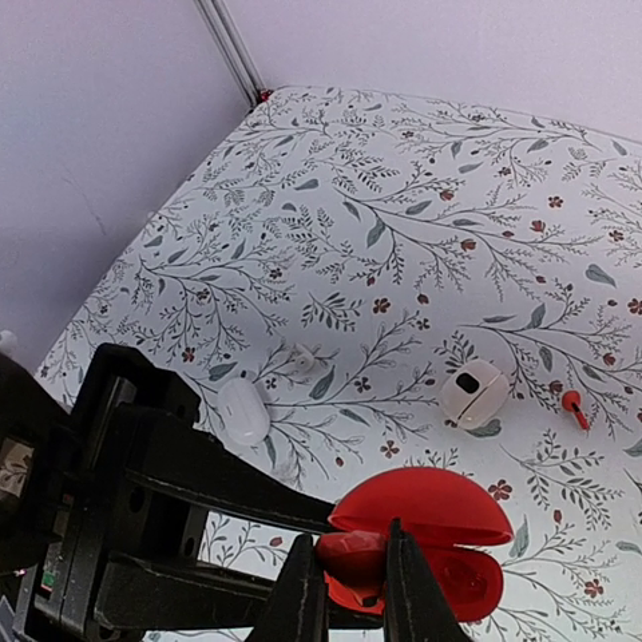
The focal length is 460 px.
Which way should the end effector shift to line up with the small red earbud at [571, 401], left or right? right
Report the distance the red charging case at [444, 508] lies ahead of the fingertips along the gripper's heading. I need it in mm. 10 mm
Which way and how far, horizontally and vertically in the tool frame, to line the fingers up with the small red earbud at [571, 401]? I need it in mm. right by 169 mm and down by 104 mm
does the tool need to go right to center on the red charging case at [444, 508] yes
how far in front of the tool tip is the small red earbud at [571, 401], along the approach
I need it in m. 0.194 m
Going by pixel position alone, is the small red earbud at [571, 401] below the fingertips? no
